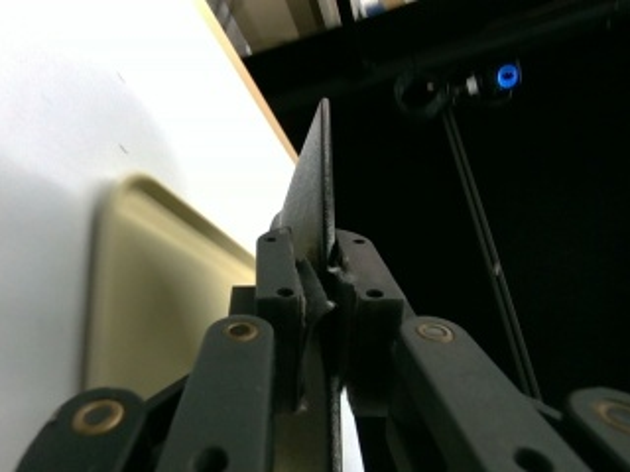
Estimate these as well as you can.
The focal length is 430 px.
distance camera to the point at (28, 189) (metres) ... 0.16
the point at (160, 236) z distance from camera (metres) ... 0.25
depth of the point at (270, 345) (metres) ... 0.07
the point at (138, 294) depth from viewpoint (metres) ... 0.22
